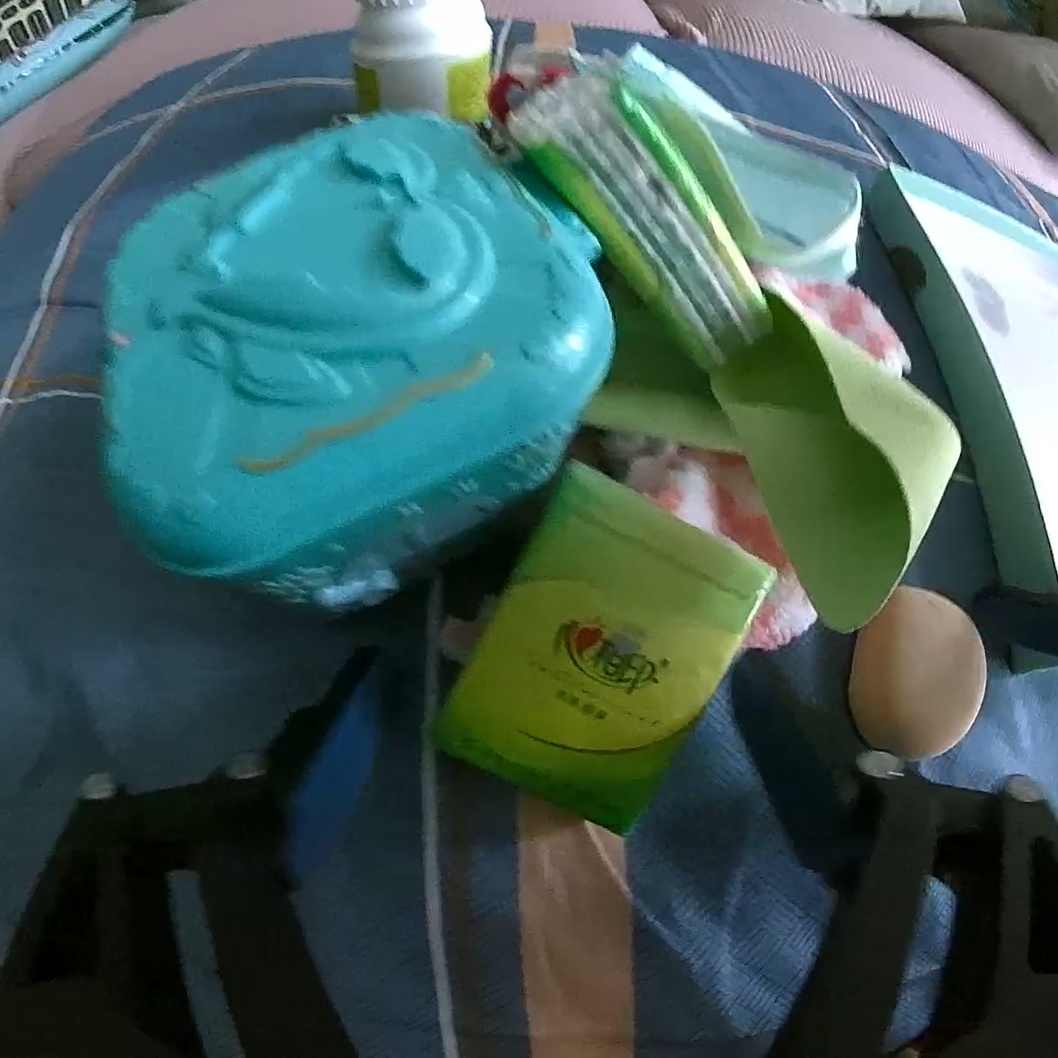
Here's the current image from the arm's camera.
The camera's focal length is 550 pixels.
Depth of the green tissue pack from the viewer?
a: 17 inches
b: 8 inches
c: 4 inches
Answer:
c
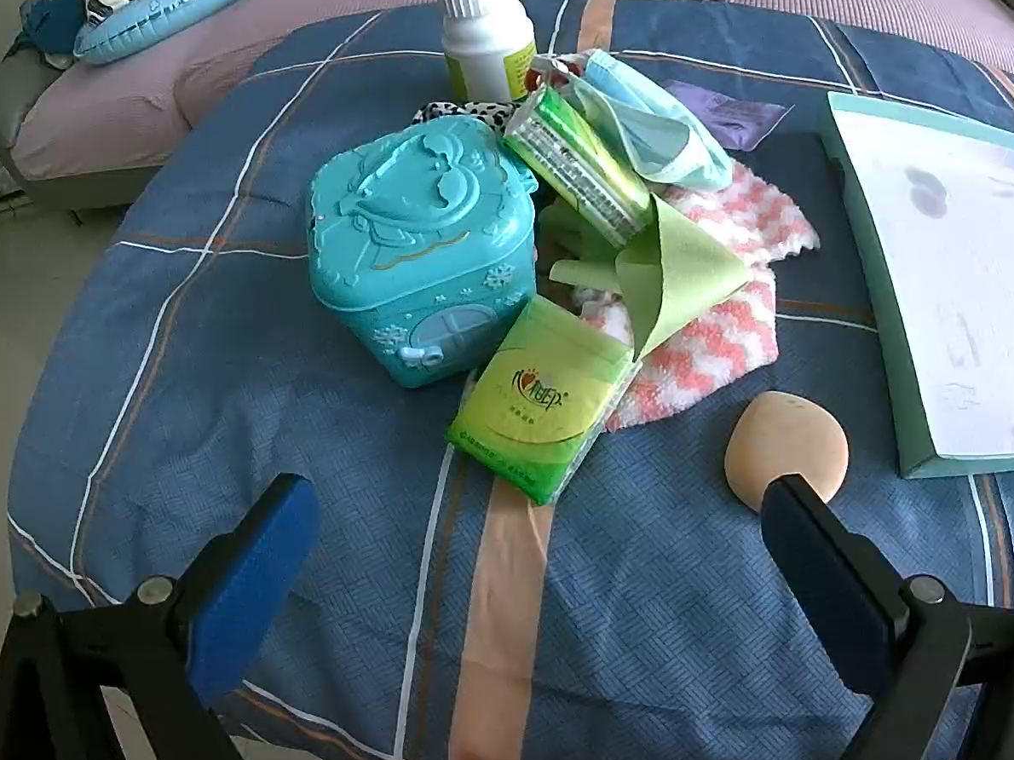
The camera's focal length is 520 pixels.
Depth of the pink-and-white chevron cloth from the viewer?
a: 10 inches
b: 6 inches
c: 3 inches
Answer:
a
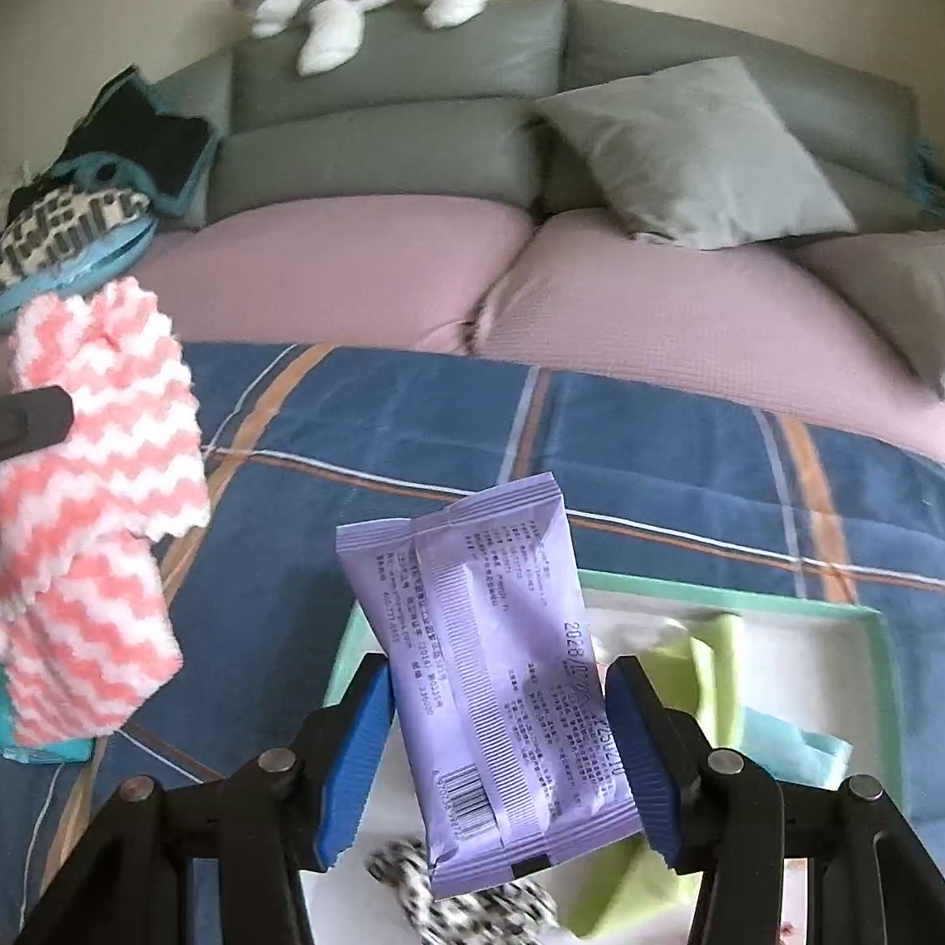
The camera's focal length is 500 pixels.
Depth of the purple packet from the viewer?
a: 5 inches
b: 9 inches
Answer:
a
